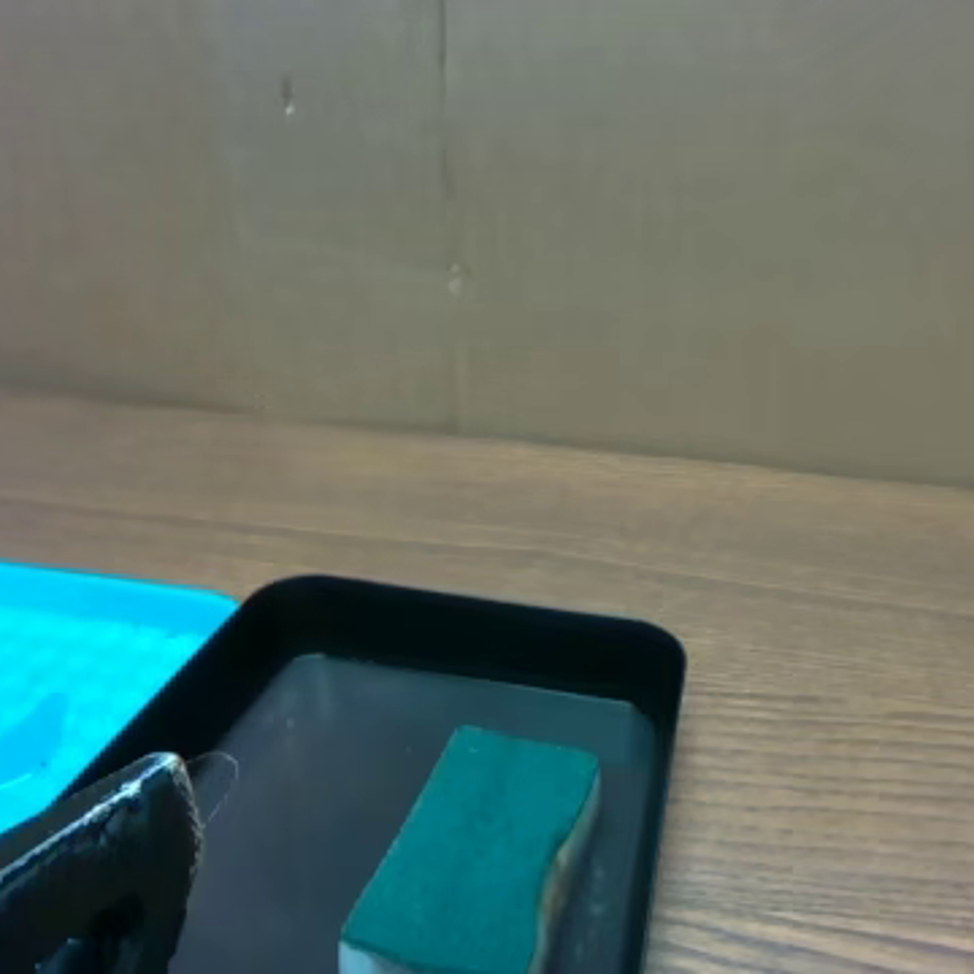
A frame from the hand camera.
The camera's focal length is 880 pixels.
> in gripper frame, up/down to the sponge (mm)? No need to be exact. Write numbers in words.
down: one hundred forty-six millimetres
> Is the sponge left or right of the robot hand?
left
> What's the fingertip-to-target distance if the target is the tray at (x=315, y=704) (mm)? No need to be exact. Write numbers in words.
three hundred eleven millimetres
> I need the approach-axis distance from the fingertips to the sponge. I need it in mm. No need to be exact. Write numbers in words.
one hundred five millimetres
